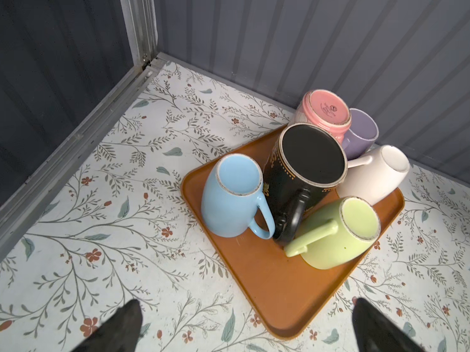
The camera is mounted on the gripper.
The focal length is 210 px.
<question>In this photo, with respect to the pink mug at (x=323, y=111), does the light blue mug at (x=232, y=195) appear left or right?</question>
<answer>Left.</answer>
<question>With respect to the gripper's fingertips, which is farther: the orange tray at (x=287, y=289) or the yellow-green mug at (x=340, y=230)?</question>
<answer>The orange tray.</answer>
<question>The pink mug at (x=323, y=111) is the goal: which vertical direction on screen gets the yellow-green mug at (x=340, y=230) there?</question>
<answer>Up.</answer>
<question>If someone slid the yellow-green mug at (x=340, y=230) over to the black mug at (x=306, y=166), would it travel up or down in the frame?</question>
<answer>Up.</answer>
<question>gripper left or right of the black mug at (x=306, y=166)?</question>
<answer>Left.</answer>
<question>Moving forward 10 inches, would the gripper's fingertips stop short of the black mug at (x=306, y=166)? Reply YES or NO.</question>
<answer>NO.</answer>
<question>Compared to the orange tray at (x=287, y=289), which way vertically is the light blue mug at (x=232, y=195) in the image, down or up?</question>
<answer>Up.</answer>
